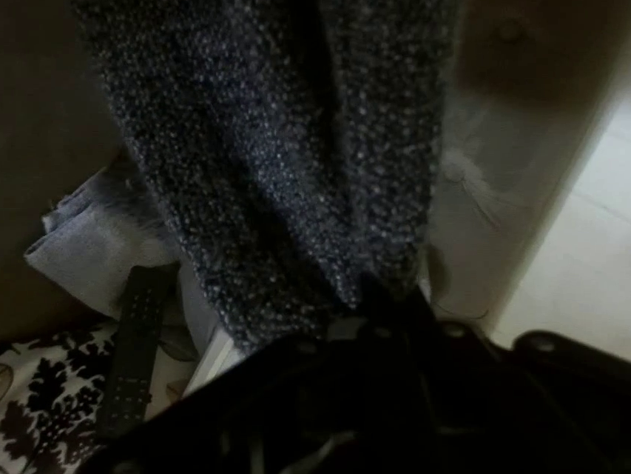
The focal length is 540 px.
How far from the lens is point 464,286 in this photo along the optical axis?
0.73 meters

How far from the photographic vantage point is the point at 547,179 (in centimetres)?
63.7

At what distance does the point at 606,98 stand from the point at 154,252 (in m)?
0.50

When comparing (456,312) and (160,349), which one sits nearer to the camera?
(160,349)

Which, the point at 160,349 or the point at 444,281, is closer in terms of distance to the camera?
the point at 160,349

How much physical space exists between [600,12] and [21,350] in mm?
674

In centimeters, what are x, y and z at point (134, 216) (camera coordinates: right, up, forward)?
(-18.2, 2.0, 53.5)

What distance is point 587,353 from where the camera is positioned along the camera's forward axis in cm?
11.9

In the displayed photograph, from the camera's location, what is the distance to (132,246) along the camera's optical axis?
1.813ft

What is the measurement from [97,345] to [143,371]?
0.06m

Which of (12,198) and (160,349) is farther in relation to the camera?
(160,349)

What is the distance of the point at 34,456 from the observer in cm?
52.9

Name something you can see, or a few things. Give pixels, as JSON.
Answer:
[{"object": "speckled blanket", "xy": [288, 157]}]

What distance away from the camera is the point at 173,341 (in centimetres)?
62.1

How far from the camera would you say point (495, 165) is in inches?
24.86

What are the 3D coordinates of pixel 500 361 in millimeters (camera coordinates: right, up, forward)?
(38, -25, 112)

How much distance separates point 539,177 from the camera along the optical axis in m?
0.64

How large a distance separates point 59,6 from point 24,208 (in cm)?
18.1
